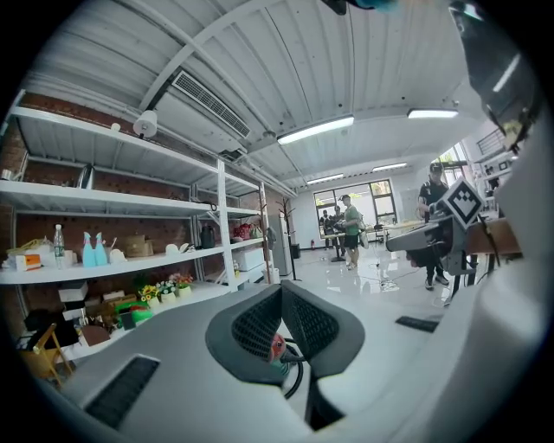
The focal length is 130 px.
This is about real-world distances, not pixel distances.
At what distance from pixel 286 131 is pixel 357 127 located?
4.777 feet

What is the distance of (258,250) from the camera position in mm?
1974

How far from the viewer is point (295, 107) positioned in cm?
159.0

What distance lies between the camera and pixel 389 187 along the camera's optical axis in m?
4.699

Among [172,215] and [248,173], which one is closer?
[172,215]

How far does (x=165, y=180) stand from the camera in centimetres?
120.9

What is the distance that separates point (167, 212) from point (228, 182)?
87.9 cm

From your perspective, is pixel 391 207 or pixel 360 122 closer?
pixel 360 122

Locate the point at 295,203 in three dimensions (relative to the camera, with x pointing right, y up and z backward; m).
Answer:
(0.717, 0.786, -5.679)

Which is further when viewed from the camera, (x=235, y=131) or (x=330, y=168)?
(x=330, y=168)

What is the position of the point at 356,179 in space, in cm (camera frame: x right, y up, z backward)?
(337.3, 185.0, -510.3)

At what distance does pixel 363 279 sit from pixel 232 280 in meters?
2.213

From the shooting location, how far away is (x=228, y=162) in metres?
2.197

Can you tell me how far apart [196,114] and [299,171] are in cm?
302.6

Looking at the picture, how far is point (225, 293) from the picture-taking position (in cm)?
112.5

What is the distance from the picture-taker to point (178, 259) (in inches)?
31.84

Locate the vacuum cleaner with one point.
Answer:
(276, 348)

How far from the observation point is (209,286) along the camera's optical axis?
123.3 cm
